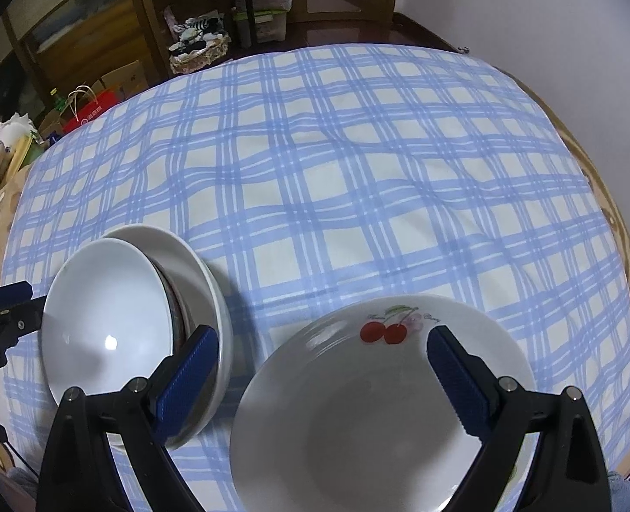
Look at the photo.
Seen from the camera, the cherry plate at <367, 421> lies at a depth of 138 millimetres.
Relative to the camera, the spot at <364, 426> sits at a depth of 137 millimetres.
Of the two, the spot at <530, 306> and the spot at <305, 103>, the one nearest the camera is the spot at <530, 306>.
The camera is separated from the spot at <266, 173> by 206 millimetres.
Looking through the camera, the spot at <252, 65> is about 283 millimetres away.
